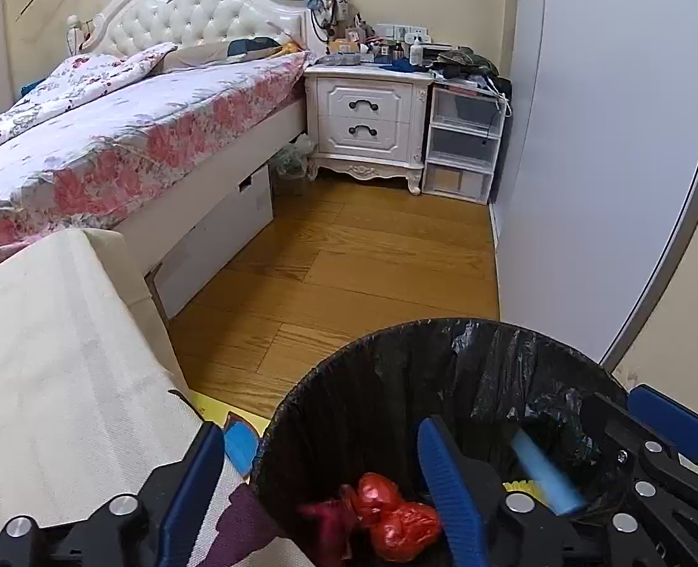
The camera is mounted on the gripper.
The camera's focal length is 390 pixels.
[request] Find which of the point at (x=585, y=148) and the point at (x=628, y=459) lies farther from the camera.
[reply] point at (x=585, y=148)
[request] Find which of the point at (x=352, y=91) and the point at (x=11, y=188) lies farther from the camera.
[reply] point at (x=352, y=91)
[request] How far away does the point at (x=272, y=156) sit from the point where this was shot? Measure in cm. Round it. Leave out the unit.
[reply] 144
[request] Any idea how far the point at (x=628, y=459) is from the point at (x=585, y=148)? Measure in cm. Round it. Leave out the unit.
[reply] 69
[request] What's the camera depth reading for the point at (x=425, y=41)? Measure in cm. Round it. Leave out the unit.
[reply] 166
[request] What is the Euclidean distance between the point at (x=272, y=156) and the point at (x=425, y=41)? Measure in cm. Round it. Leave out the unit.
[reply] 103
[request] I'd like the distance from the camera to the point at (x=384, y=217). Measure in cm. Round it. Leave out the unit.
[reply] 157
